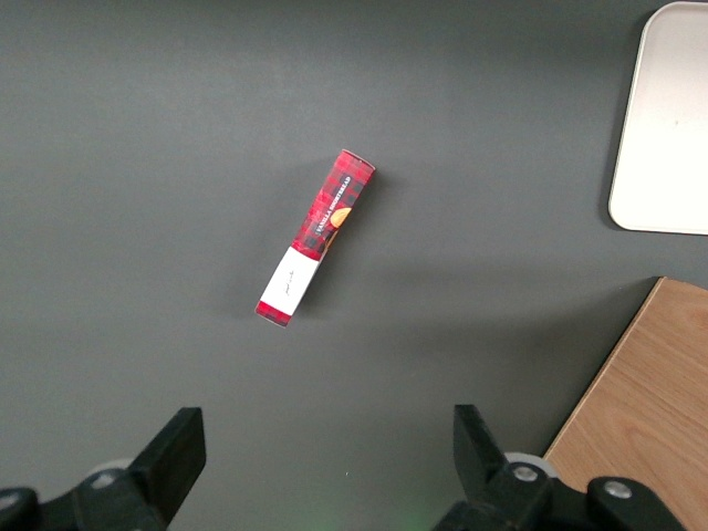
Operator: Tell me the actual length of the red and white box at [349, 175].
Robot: ~219 millimeters.
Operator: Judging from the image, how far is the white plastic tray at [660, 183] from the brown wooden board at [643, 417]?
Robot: ~286 millimeters.
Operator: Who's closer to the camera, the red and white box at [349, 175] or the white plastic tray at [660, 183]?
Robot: The red and white box.
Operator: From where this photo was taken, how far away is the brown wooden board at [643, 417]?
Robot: ~499 millimeters.
